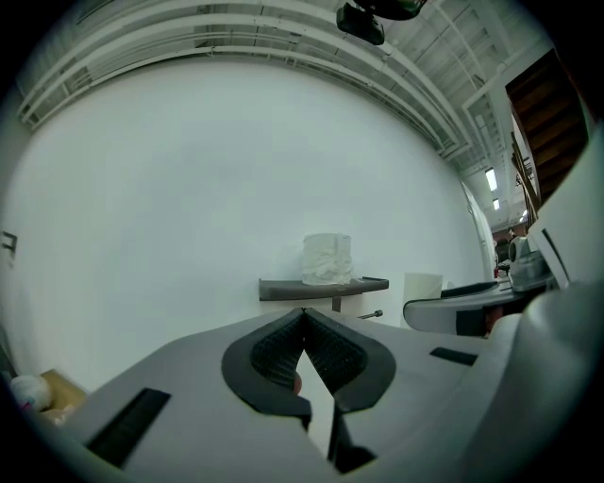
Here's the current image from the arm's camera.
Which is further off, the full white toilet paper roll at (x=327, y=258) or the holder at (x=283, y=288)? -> The full white toilet paper roll.
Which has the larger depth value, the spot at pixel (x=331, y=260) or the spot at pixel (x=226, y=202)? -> The spot at pixel (x=226, y=202).
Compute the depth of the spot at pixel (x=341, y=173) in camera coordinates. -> Roughly 476mm.
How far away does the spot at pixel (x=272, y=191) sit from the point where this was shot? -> Roughly 371mm.
